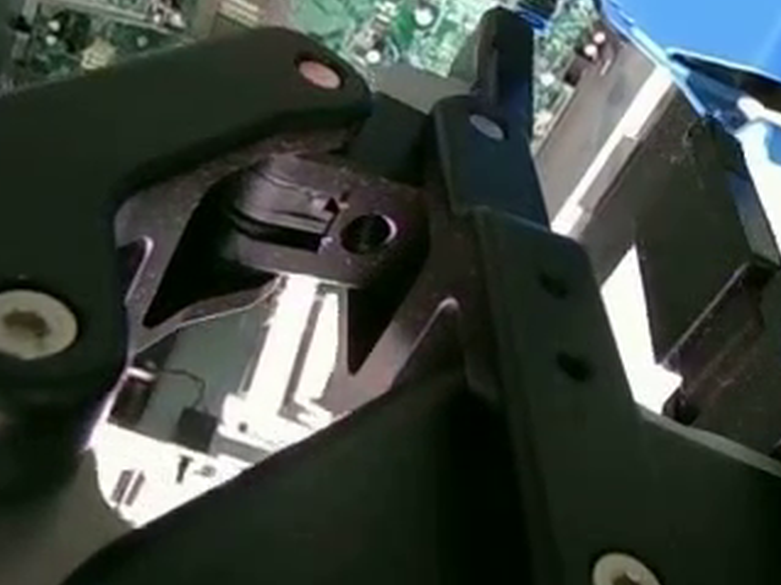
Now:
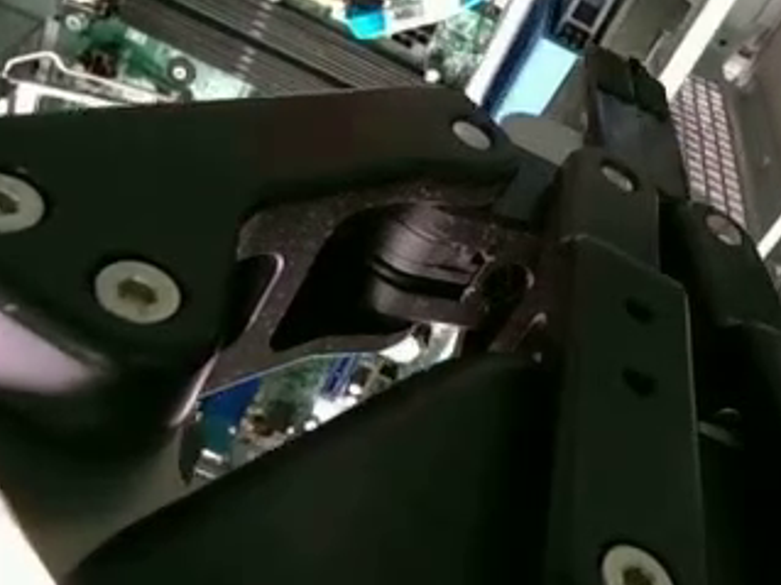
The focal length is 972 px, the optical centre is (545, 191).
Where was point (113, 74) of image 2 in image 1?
out of view
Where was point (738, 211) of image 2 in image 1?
out of view
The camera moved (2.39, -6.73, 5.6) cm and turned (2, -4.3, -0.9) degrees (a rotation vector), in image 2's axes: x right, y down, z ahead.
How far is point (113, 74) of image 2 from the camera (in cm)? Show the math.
Same point in image 1: out of view, so can't triangulate
Depth ≈ 38.8 cm
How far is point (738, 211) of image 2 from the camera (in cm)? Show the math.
Same point in image 1: out of view, so can't triangulate
Depth ≈ 29.0 cm
